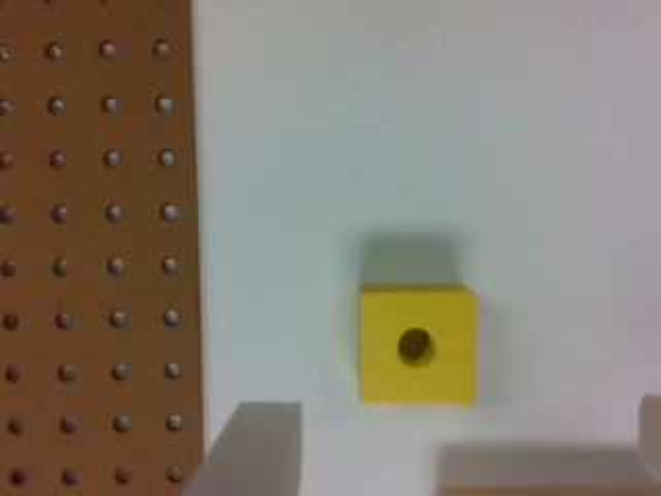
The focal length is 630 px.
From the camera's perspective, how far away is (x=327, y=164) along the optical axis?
301mm

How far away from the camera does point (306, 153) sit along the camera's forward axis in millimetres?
301

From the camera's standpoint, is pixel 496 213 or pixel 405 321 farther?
pixel 496 213

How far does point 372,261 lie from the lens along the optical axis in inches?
11.95

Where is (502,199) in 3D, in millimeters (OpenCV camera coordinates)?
(81, -22, 301)

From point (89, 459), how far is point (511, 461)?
204mm

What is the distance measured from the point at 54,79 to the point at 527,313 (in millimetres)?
249

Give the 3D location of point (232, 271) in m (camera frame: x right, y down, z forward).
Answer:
(-0.048, 0.012, 0.305)

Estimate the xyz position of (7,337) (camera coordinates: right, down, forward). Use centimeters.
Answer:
(-15.6, 4.4, 30.6)

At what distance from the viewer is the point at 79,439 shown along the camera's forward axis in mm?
309

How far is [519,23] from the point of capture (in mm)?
297

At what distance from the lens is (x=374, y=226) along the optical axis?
11.92 inches

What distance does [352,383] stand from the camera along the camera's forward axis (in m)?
0.31

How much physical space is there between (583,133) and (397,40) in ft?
0.32

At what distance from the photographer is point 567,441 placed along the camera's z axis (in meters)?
0.31

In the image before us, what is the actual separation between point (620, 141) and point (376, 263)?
12.7cm

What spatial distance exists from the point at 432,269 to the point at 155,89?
156mm

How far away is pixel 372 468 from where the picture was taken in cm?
30.9

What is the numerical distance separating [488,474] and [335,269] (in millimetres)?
123

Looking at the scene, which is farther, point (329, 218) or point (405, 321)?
point (329, 218)
